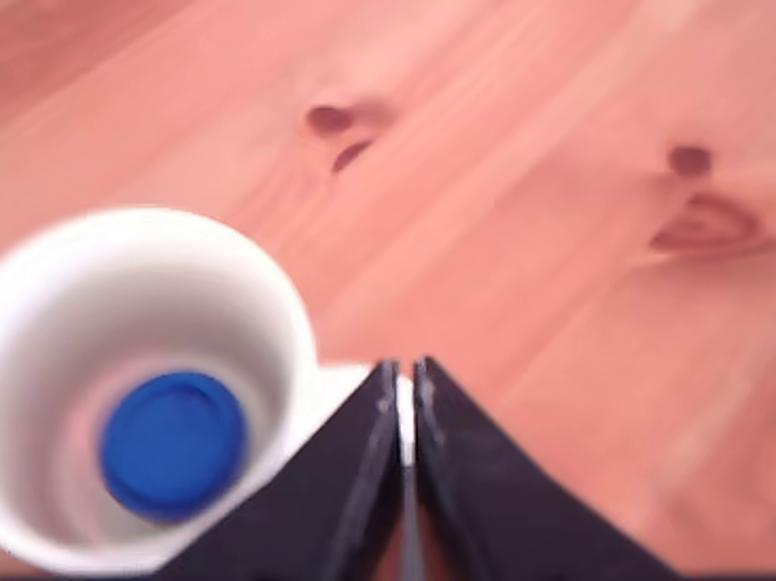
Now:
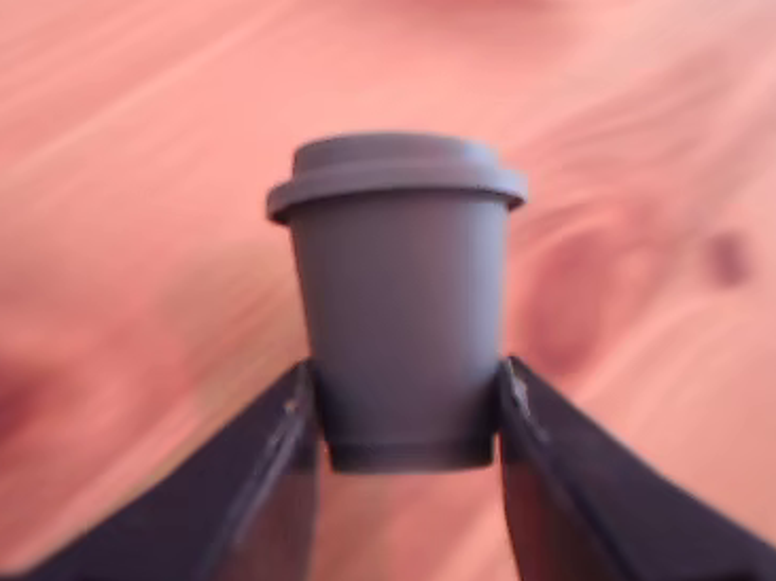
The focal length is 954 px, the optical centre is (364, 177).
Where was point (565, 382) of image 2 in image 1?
out of view
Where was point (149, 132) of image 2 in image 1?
[553, 382]
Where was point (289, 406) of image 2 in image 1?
on the gripper
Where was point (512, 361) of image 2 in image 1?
on the gripper
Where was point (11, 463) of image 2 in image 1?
hidden
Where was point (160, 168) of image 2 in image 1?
[563, 403]
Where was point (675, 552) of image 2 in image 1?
on the gripper
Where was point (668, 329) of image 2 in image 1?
out of view
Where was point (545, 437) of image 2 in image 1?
on the gripper
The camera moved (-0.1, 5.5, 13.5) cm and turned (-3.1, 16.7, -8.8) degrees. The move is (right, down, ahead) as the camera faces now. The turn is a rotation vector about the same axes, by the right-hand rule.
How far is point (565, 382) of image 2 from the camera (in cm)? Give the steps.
In image 1: out of view, so can't triangulate
Estimated depth ~ 17.1 cm
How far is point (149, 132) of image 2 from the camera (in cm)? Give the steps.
In image 1: (553, 382)
Lens distortion: small
Corrected for the turn = (553, 382) rotated by (3.1, -16.7, 8.8) degrees = (244, 331)
Disparity in y = 331 - 132 = 199 px
Pixels from centre = 331 - 177 = 154 px
Depth = (focal length * move down - pixels from centre * move ahead) / disparity = (954 * 5.5 - 154 * 13.5) / 199 = (5247 - 2079) / 199 = 3168 / 199 = 15.9 cm
